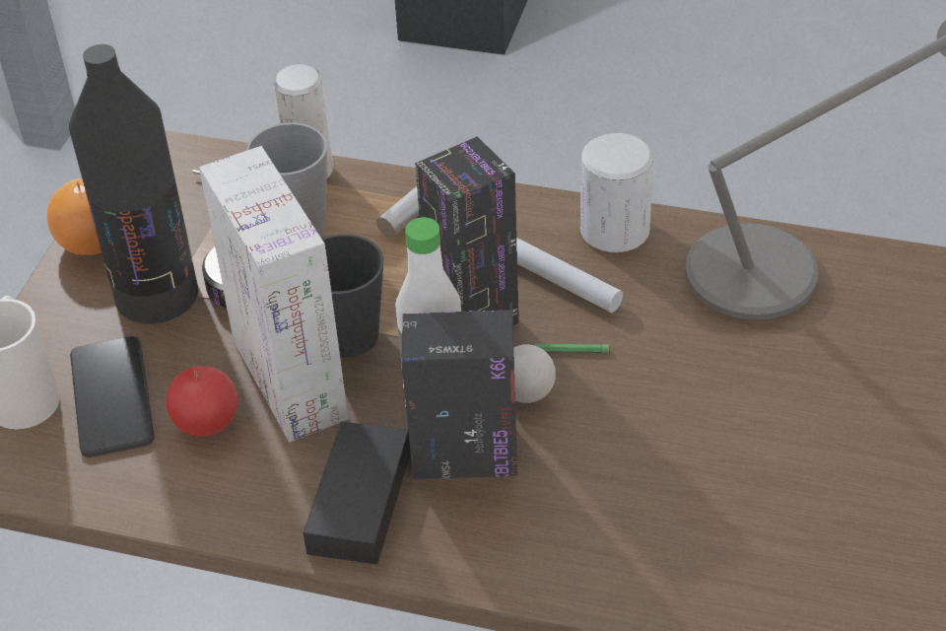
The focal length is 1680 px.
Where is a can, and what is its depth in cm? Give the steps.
Position in the image: (616, 192)
Opposite edges: (615, 252), (617, 133)
Apparent size = √((617 - 615)² + (252 - 133)²) = 119 px
Actual size ≈ 12.6 cm
Depth = focal length × actual size / apparent size = 1680 × 12.6 / 119 = 177.9 cm
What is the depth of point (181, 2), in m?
3.604
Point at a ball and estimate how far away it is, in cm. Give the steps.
Position in the image: (532, 373)
Opposite edges: (534, 346), (535, 400)
Apparent size = √((535 - 534)² + (400 - 346)²) = 54 px
Actual size ≈ 5.2 cm
Depth = focal length × actual size / apparent size = 1680 × 5.2 / 54 = 161.8 cm
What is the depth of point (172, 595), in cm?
251.9
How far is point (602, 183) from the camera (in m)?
1.724
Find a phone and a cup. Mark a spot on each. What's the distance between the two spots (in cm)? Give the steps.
Phone: at (110, 396), depth ≈ 166.2 cm
Cup: at (358, 304), depth ≈ 163.6 cm
Gap in the image plane ≈ 26.2 cm
Depth gap = 166.2 - 163.6 = 2.6 cm
Distance = √(gap in the image plane² + depth gap²) = √(26.2² + 2.6²) = 26.3 cm
